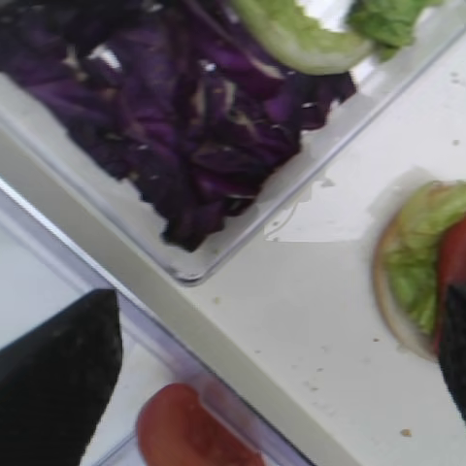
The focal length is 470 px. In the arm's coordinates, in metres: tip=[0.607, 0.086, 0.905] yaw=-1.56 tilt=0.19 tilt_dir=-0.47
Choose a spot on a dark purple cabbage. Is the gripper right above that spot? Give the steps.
Dark purple cabbage: at (168, 94)
Where the gripper would land: (257, 220)
Error right in the image ≈ -0.036 m
Error up in the image ≈ 0.059 m
Image right, in the arm's axes = (cos(yaw), sin(yaw)) = (cos(-1.56), sin(-1.56)) = (0.011, -1.000)
Image up, in the arm's axes = (-sin(yaw), cos(yaw)) = (1.000, 0.011)
Move = error right × image right + error up × image up = -0.036 × (0.011, -1.000) + 0.059 × (1.000, 0.011) = (0.059, 0.037) m
Goal = tip + move = (0.607, 0.086) + (0.059, 0.037) = (0.666, 0.123) m
Length of the move = √(0.059² + 0.037²) = 0.070 m
Lined up (within 0.02 m)? 0.070 ≥ 0.02, so no
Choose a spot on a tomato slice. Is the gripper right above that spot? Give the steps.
Tomato slice: at (179, 434)
Where the gripper would land: (257, 220)
Error right in the image ≈ -0.038 m
Error up in the image ≈ -0.087 m
Image right, in the arm's axes = (cos(yaw), sin(yaw)) = (cos(-1.56), sin(-1.56)) = (0.011, -1.000)
Image up, in the arm's axes = (-sin(yaw), cos(yaw)) = (1.000, 0.011)
Move = error right × image right + error up × image up = -0.038 × (0.011, -1.000) + (-0.087) × (1.000, 0.011) = (-0.087, 0.037) m
Goal = tip + move = (0.607, 0.086) + (-0.087, 0.037) = (0.520, 0.123) m
Length of the move = √((-0.087)² + 0.037²) = 0.095 m
Lined up (within 0.02 m)? 0.095 ≥ 0.02, so no
